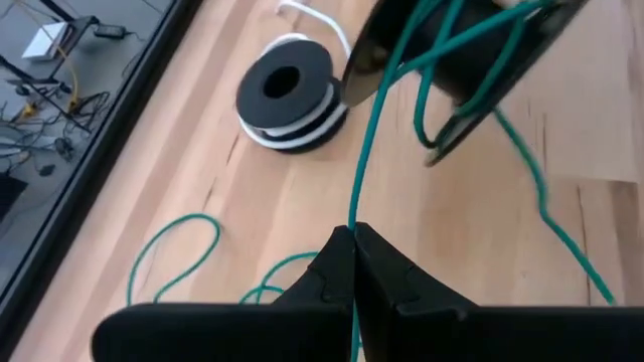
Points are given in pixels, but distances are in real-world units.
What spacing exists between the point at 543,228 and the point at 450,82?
0.314ft

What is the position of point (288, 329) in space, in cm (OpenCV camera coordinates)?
(-0.4, 1.5, 3.4)

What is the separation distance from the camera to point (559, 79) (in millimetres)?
173

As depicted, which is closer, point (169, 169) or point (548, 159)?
point (548, 159)

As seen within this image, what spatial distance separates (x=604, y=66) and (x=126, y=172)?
0.34 metres

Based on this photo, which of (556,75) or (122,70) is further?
(122,70)

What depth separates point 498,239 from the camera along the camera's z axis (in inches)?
5.96

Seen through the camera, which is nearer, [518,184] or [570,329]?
[570,329]

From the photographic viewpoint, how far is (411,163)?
184 mm

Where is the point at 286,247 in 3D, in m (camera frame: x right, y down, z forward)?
(-0.022, 0.037, 0.191)

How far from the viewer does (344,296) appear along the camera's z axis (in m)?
0.06

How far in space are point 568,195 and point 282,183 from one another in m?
0.15

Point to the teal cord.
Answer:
(364,151)

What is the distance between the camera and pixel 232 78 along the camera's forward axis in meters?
0.28

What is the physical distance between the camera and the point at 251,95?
8.21 inches

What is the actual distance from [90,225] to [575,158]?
1.103 feet

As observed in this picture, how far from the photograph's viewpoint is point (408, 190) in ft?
0.58

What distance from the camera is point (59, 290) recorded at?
247mm
